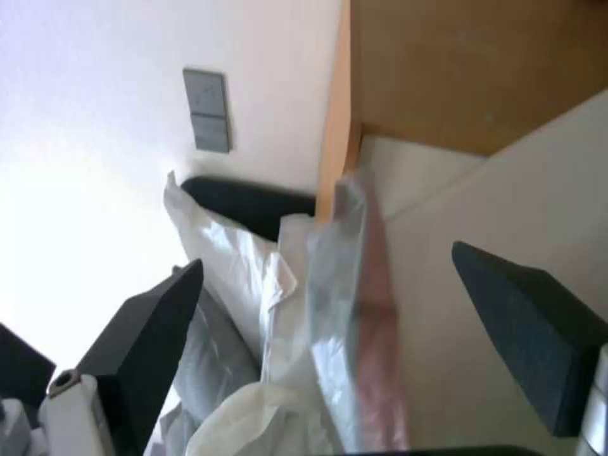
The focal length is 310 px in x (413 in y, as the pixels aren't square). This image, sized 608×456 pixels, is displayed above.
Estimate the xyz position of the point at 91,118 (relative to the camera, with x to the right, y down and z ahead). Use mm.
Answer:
(-543, -211, 776)

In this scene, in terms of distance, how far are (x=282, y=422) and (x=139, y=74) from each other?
633 millimetres

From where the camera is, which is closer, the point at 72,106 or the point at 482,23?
the point at 482,23

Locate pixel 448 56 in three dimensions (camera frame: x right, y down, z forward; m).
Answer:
(0.181, -0.163, 0.388)

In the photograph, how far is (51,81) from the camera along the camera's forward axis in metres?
0.720

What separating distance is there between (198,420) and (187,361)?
104 mm

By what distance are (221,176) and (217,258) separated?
17.8cm

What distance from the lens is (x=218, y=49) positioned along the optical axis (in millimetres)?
642

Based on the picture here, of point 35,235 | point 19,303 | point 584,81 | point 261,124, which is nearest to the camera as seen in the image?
point 584,81

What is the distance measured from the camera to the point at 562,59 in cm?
41.8

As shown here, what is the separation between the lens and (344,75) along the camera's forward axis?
0.395 meters

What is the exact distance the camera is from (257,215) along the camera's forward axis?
0.869 meters

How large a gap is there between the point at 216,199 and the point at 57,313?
1299 millimetres

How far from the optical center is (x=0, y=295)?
58.30 inches

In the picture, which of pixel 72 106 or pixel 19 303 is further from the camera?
pixel 19 303

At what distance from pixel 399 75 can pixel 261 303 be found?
21.26 inches

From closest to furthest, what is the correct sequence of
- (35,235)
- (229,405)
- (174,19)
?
1. (229,405)
2. (174,19)
3. (35,235)

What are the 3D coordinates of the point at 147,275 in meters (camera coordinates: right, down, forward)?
(-0.648, 0.146, 1.258)

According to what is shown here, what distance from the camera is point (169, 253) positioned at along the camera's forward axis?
1131 mm

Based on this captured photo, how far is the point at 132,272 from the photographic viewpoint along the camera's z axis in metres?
1.244

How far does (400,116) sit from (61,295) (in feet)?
5.597

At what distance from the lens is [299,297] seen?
0.719 m

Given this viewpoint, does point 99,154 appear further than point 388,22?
Yes
